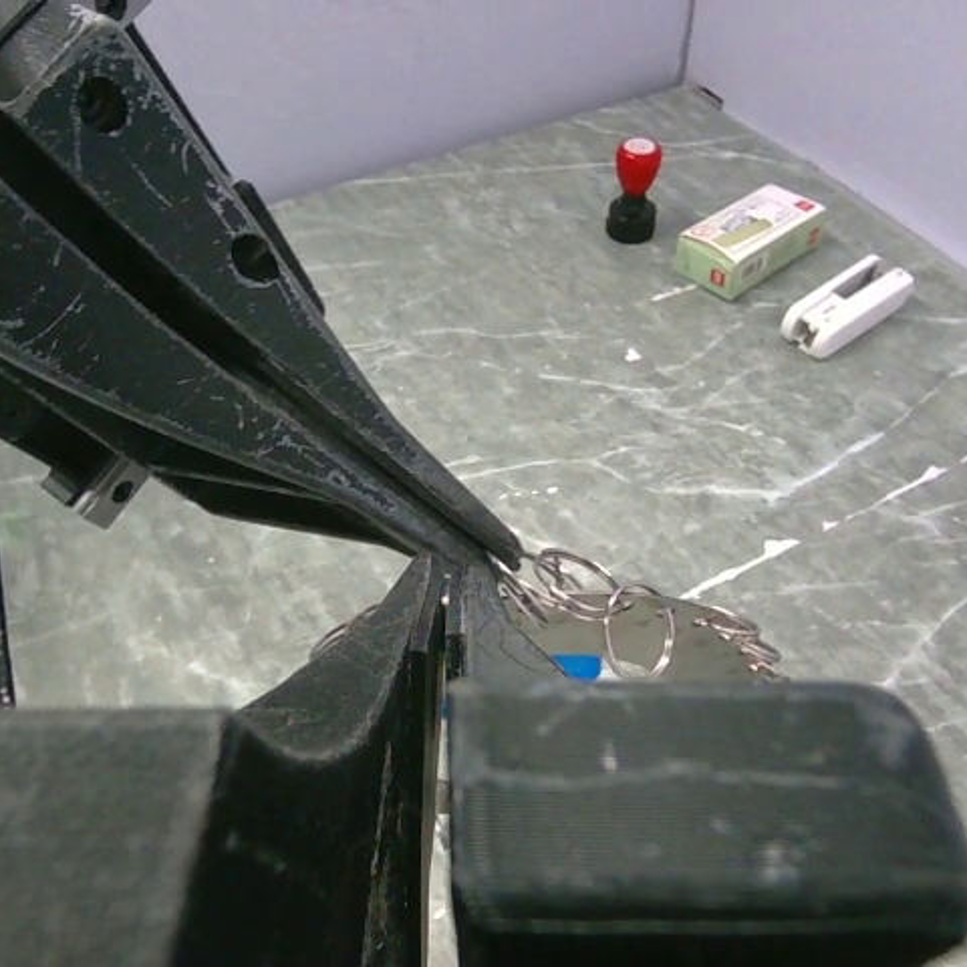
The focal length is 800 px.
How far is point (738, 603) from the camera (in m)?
0.439
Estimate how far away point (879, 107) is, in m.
0.650
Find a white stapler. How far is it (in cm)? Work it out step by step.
Pixel: (863, 293)
Edges: (830, 281), (864, 331)
Size in the image = √((864 − 830)² + (331 − 281)²) = 60 px
True size ≈ 4.3 cm
Depth = focal length × true size ÷ size in the image = 800 × 4.3 ÷ 60 = 57.3 cm
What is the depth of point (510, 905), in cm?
2.9
